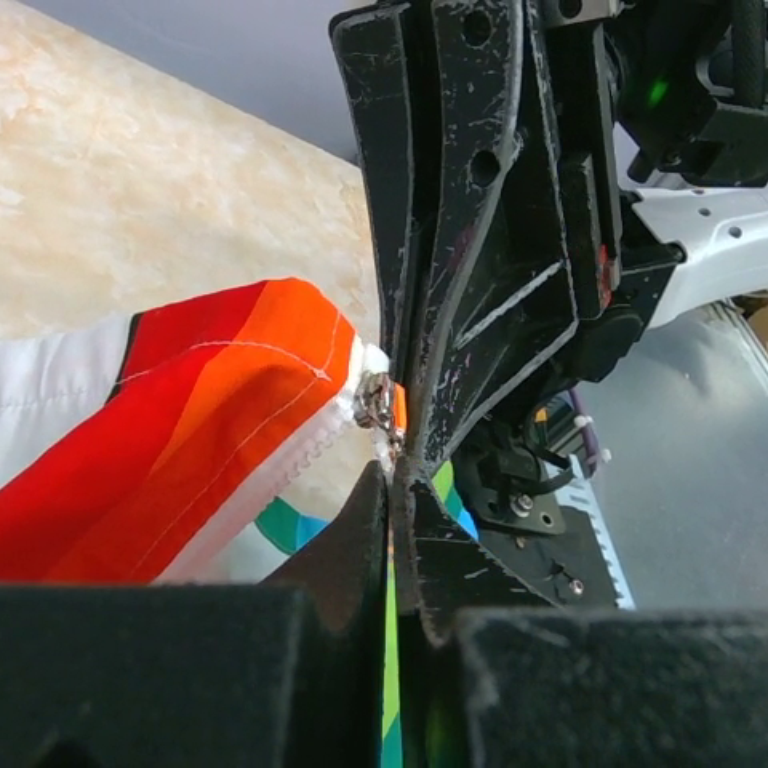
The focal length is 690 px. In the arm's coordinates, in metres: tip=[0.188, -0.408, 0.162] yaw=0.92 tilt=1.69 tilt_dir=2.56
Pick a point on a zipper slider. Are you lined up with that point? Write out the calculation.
Zipper slider: at (378, 400)
Spot straight below the gripper: (185, 719)
Offset right in the picture ≈ -0.005 m, ignoring height (the point only appears right of the landing spot because of the viewpoint)
Offset up in the picture ≈ 0.019 m
Picture right, in the arm's axes = (cos(yaw), sin(yaw)) = (cos(0.92), sin(0.92)) = (0.606, 0.796)
Picture up, in the arm's axes = (-sin(yaw), cos(yaw)) = (-0.796, 0.606)
Move = offset right × picture right + offset up × picture up = -0.005 × (0.606, 0.796) + 0.019 × (-0.796, 0.606) = (-0.018, 0.008) m
Target = tip + move = (0.188, -0.408) + (-0.018, 0.008) = (0.170, -0.400) m
Length of the move = √((-0.018)² + 0.008²) = 0.01970 m
Lined up (within 0.02 m)? 0.01970 < 0.02, so yes
